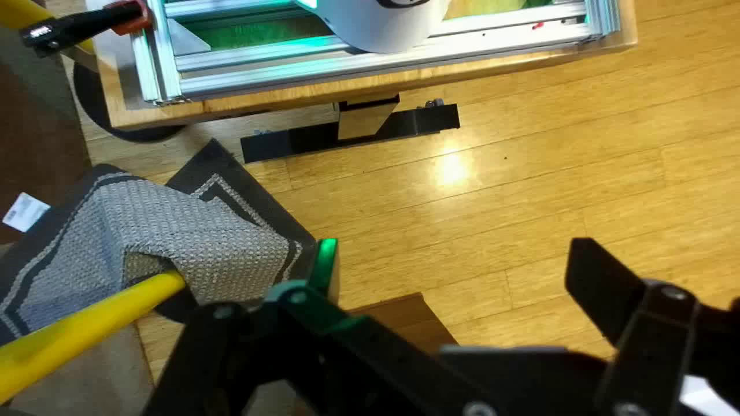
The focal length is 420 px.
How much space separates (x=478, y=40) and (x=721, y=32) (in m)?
1.54

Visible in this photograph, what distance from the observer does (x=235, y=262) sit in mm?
1149

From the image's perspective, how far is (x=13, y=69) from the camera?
1225mm

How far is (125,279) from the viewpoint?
3.421ft

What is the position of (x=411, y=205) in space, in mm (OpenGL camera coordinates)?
(128, 19, -1411)

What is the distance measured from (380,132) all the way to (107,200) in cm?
78.8

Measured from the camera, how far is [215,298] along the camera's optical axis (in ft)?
3.90

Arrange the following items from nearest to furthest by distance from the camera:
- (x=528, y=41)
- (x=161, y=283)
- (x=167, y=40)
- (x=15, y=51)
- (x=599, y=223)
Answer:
(x=167, y=40) < (x=528, y=41) < (x=161, y=283) < (x=15, y=51) < (x=599, y=223)

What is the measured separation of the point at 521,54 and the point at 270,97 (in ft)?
0.91

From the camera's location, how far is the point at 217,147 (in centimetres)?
134.9

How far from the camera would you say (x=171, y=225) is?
3.604ft

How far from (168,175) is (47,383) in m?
0.72

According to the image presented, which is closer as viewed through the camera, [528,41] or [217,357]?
[217,357]

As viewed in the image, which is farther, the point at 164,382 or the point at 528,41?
the point at 528,41

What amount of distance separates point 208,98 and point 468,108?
3.678 ft

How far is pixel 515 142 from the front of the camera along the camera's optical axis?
1426mm

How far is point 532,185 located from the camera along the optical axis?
1.44m

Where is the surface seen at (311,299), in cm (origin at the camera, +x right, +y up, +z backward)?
(-1.7, -2.4, -11.5)

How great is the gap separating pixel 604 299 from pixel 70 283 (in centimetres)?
138.8

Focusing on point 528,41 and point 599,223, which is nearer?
point 528,41

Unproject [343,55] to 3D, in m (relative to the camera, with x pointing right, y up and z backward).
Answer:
(-0.031, 0.162, -0.441)

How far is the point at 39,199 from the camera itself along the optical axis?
1236mm

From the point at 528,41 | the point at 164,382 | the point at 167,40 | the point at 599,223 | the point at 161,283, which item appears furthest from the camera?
the point at 599,223
